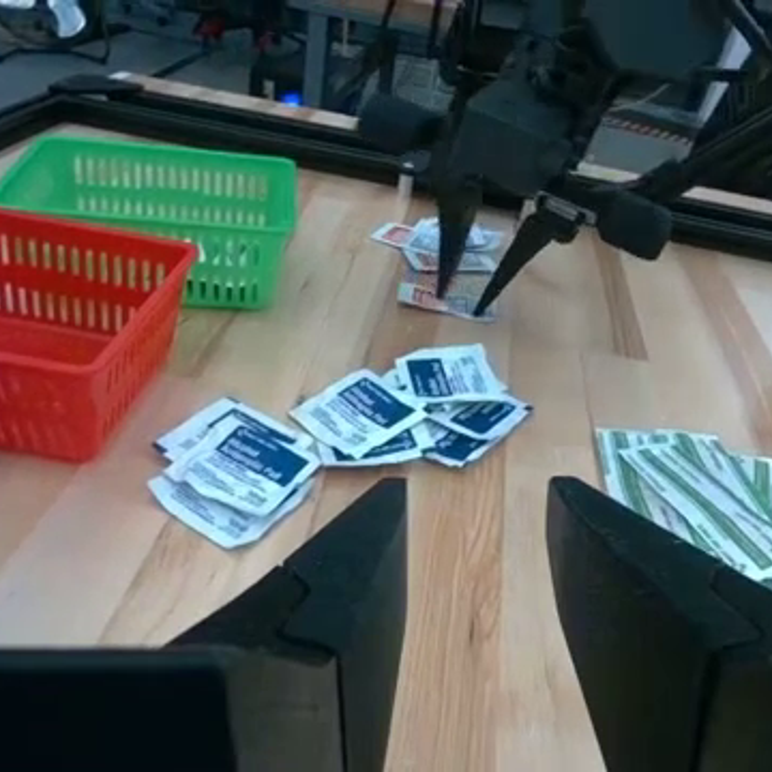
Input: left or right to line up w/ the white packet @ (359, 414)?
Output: left
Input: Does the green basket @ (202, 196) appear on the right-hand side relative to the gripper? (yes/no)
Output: No
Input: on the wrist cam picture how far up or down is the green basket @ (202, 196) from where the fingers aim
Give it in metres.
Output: up by 0.022
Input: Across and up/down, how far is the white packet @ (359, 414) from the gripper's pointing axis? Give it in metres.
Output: left by 0.039 and down by 0.068
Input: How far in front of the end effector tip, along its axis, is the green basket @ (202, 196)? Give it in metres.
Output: 0.371
